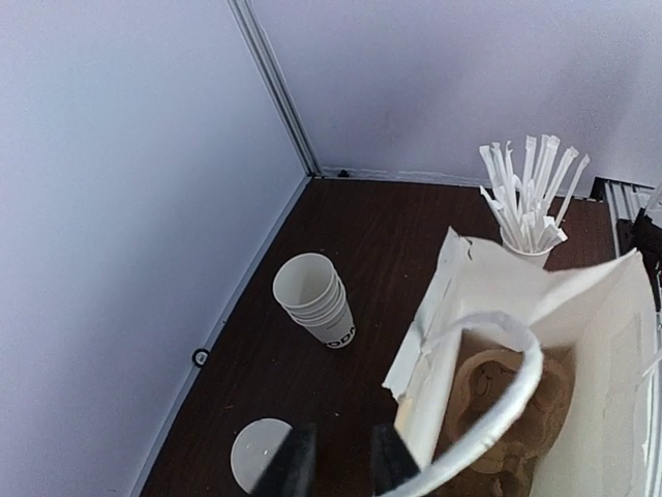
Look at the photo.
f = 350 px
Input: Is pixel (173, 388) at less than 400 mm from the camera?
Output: no
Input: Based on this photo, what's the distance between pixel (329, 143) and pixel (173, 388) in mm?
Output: ~661 mm
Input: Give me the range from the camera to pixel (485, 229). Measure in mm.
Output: ~621 mm
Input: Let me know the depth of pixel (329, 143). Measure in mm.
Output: ~834 mm
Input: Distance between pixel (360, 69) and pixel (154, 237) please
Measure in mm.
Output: ~511 mm
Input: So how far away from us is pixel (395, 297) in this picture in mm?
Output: ~590 mm
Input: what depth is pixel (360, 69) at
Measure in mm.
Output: ~641 mm
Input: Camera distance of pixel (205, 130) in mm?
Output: ~596 mm
